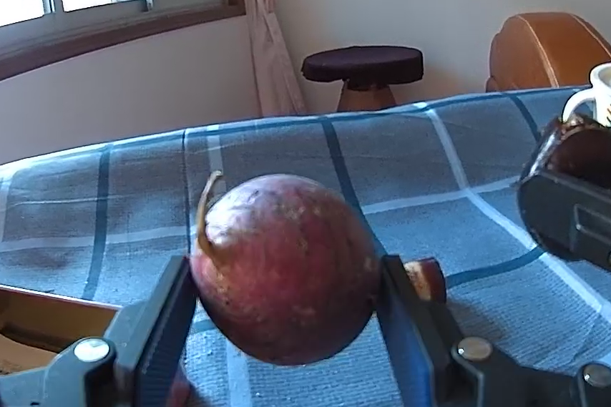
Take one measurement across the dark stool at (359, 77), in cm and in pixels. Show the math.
Real span: about 55.4 cm
Endpoints: (308, 79), (422, 76)
Span in the image = sqrt((422 - 308)^2 + (79 - 76)^2) = 114 px
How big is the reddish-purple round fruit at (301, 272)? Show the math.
Real span: about 4.6 cm
Endpoints: (191, 255), (378, 284)
Span in the image = sqrt((378 - 191)^2 + (284 - 255)^2) = 189 px
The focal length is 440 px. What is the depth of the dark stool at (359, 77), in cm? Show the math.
Depth = focal length * real span / span in the image = 440 * 55.4 / 114 = 213.8 cm
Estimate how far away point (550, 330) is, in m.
0.196
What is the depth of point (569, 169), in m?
0.107
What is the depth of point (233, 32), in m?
2.249
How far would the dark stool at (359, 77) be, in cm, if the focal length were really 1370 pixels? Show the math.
Depth = focal length * real span / span in the image = 1370 * 55.4 / 114 = 665.8 cm
